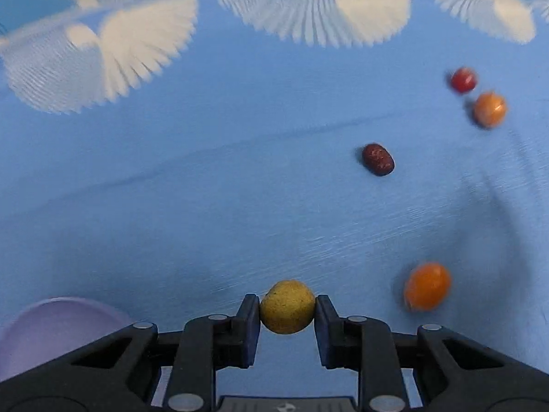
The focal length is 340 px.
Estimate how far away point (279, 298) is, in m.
0.138
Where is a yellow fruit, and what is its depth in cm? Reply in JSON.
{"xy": [288, 311], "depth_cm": 13.5}
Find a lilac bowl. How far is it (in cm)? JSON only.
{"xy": [50, 337], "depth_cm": 22.7}
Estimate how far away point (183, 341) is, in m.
0.086
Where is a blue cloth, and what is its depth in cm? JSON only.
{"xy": [206, 211], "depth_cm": 29.0}
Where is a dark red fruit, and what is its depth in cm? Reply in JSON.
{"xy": [378, 159], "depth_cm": 30.2}
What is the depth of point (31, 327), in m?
0.220
